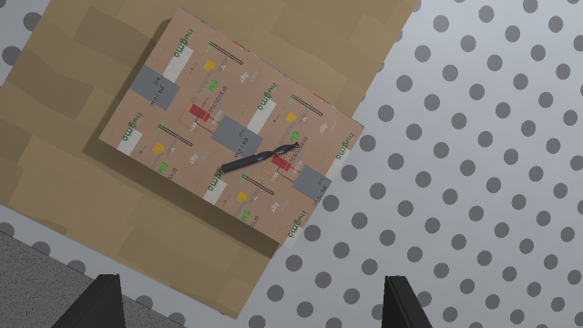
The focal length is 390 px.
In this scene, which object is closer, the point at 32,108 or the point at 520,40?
the point at 32,108

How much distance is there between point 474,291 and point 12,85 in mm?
526

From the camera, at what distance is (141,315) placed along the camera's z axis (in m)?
1.019

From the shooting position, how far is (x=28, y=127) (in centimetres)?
37.2

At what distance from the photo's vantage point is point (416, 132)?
0.422 metres

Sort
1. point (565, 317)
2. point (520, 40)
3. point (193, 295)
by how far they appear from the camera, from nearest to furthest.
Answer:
1. point (193, 295)
2. point (520, 40)
3. point (565, 317)

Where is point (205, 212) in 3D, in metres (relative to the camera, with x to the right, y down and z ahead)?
(-0.088, 0.050, 0.399)

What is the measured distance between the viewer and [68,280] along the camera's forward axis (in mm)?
990

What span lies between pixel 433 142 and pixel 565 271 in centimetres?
22.7

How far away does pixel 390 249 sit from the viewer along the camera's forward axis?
42.8cm

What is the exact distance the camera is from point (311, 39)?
0.400 m

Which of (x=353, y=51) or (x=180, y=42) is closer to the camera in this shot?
(x=180, y=42)

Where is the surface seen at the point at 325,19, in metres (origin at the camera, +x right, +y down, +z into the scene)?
(0.035, -0.148, 0.400)

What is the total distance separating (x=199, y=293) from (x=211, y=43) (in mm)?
252

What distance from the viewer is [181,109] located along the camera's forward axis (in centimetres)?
36.7

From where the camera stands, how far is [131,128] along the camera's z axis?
362 mm

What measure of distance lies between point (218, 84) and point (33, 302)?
0.947 m
